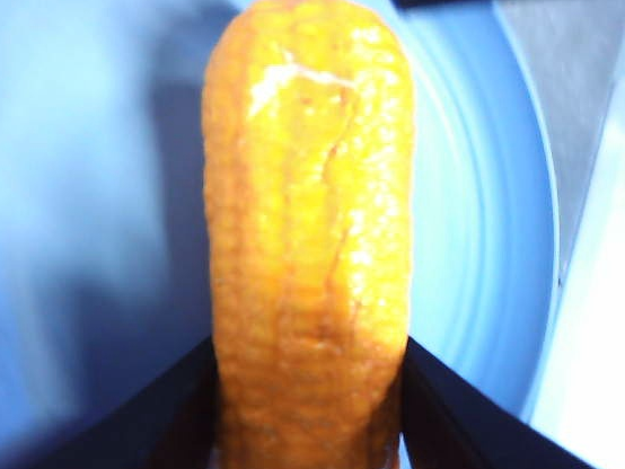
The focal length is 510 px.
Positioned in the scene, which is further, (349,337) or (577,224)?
(577,224)

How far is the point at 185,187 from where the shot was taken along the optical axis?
0.454 feet

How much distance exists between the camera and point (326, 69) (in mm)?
94

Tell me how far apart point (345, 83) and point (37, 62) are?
7.6 cm

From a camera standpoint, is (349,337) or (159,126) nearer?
(349,337)

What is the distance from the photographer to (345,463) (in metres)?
0.098

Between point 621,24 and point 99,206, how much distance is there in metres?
0.427

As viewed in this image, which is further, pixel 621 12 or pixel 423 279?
pixel 621 12

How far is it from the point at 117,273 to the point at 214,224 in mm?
43

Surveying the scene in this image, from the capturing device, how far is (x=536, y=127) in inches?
7.74

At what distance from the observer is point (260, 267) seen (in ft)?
0.320

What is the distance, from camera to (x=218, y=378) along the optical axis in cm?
10.8

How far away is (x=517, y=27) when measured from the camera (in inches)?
13.25

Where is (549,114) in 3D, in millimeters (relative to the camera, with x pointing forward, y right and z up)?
(337, 155, 79)

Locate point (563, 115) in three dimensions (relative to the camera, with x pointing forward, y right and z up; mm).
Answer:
(343, 167, 80)

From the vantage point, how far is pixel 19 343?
11.8 cm

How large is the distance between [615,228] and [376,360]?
0.315 meters
